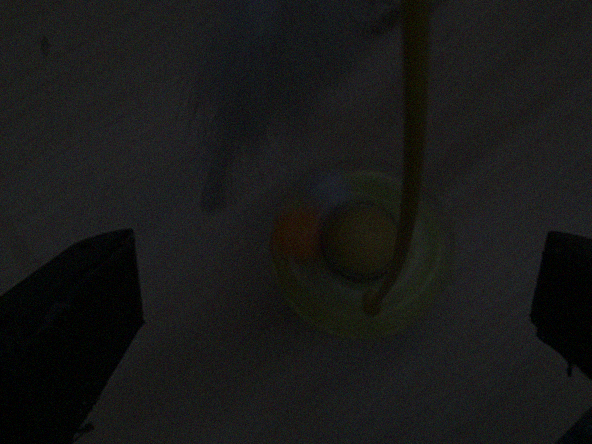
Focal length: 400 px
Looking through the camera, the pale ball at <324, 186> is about 19.0 cm away.
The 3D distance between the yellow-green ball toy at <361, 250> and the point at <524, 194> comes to 14.0 cm.
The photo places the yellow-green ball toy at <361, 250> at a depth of 17.7 cm.
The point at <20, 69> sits 26.0 cm from the camera.
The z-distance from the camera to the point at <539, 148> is 25.7 cm.
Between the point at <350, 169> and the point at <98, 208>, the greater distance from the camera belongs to the point at <98, 208>.
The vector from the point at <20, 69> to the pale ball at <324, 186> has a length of 22.0 cm.
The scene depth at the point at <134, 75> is 26.1 cm.
